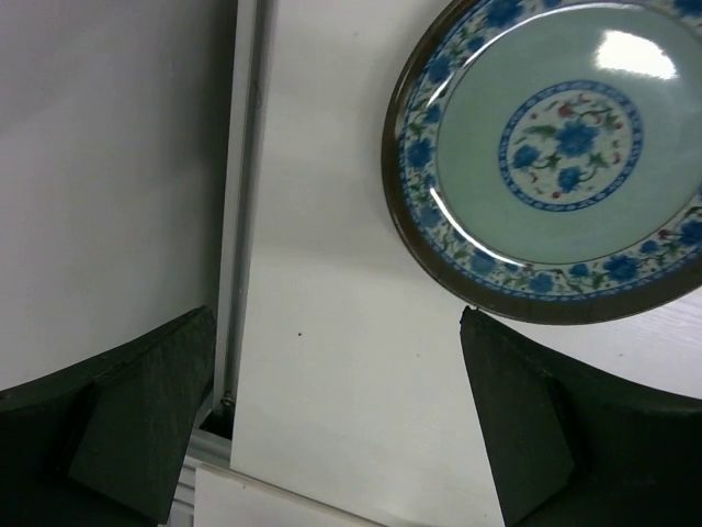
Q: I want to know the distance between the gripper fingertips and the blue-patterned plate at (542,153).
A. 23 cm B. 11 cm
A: B
